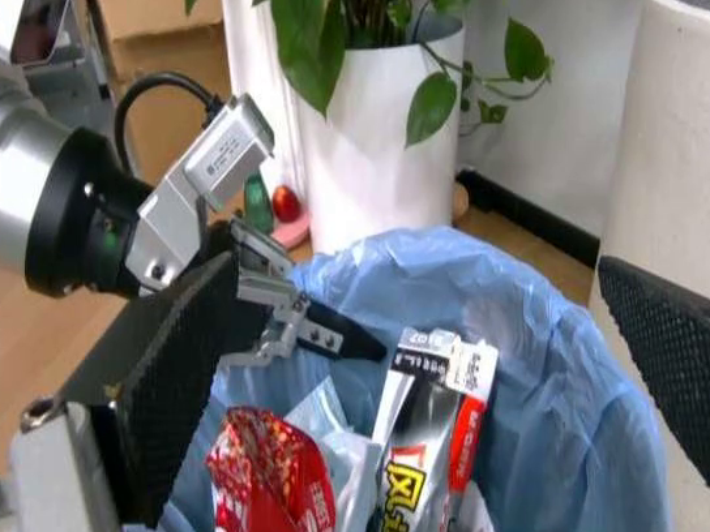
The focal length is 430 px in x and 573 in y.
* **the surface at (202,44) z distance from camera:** 49.8 inches
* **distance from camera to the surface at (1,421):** 32.9 inches
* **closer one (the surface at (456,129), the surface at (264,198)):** The surface at (456,129)
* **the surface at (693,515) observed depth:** 14.3 inches
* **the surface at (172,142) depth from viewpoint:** 51.9 inches
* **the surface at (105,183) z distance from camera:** 9.9 inches
